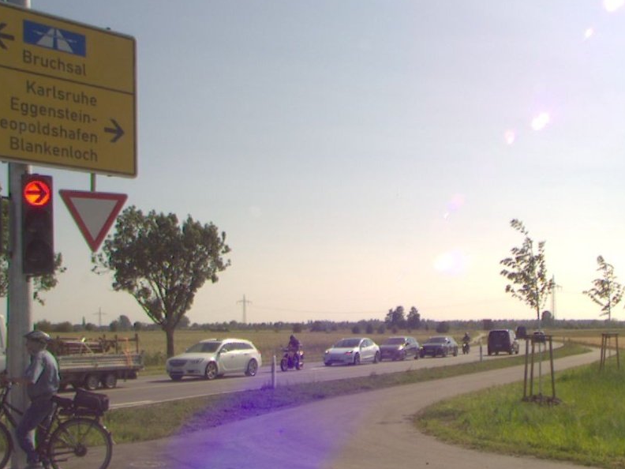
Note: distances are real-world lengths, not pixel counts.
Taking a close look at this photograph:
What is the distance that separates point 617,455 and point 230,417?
8.38 m

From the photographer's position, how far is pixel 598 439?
12550 millimetres

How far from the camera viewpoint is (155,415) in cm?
1585

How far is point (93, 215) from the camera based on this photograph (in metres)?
9.90

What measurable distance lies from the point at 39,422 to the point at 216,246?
4277cm

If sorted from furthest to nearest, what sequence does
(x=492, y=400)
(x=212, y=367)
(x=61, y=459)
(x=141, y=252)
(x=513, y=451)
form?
(x=141, y=252) → (x=212, y=367) → (x=492, y=400) → (x=513, y=451) → (x=61, y=459)

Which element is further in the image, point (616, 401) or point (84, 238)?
point (616, 401)

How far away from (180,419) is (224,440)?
3.29 meters

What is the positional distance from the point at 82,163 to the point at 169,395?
12.3 metres

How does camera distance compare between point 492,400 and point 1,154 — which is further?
point 492,400

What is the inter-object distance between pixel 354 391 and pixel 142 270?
103ft

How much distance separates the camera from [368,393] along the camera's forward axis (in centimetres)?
2342

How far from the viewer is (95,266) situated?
48172mm

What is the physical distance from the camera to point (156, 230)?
48.3m

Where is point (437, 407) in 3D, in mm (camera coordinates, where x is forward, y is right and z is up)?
(19012, 3150, -4156)

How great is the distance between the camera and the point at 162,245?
160 feet

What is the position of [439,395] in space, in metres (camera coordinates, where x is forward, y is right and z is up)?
(22.80, 3.83, -4.65)

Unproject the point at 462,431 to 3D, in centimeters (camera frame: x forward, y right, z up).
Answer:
(1429, 284, -358)

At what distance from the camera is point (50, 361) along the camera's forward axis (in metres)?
8.86

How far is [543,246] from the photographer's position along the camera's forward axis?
21.4 m

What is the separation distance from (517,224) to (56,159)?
14.8 m

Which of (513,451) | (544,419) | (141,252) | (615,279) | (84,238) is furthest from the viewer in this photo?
(141,252)

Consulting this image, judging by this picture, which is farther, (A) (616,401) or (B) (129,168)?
(A) (616,401)
